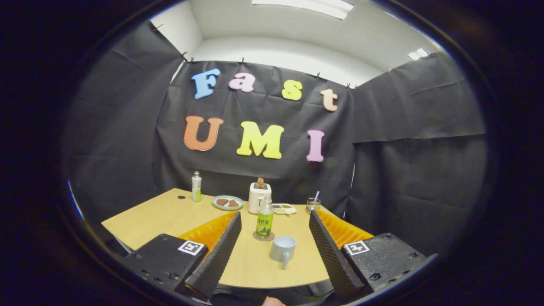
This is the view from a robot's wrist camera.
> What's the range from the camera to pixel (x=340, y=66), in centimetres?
133.6 cm
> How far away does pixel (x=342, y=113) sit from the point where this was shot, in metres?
1.251 m
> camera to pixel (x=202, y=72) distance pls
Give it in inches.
41.2 in
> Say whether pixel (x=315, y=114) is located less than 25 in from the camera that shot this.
no
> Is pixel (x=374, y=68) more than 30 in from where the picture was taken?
yes
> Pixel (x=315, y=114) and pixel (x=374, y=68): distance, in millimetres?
1726 mm
